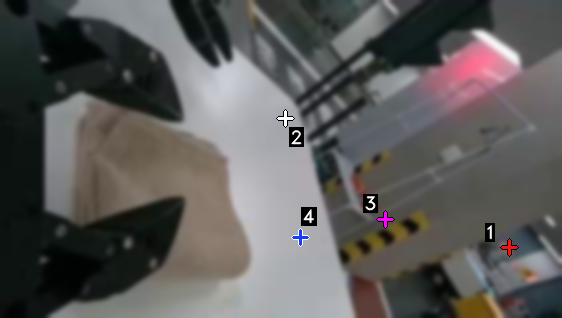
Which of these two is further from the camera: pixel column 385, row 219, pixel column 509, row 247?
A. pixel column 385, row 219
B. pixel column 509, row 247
B.
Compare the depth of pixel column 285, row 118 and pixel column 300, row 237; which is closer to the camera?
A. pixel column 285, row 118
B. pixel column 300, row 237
B.
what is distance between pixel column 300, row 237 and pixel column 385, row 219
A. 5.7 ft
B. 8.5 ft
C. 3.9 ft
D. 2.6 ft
A.
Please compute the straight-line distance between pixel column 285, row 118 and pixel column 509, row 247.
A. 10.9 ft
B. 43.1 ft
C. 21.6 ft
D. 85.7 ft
B.
